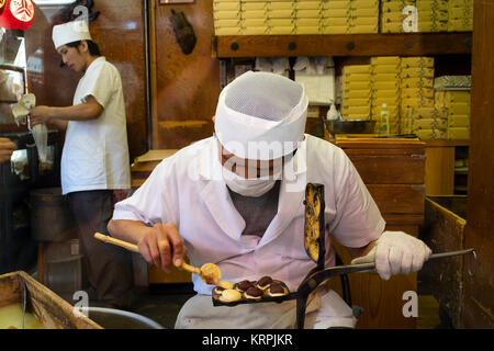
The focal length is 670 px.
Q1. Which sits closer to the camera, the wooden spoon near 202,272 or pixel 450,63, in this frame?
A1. the wooden spoon near 202,272

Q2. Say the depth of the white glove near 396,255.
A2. about 158.3 cm

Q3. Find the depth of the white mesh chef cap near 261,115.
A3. about 158.2 cm

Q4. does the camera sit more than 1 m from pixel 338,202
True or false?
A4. true

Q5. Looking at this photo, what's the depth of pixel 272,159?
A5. about 162.6 cm

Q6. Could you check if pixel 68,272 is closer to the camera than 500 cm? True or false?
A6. true

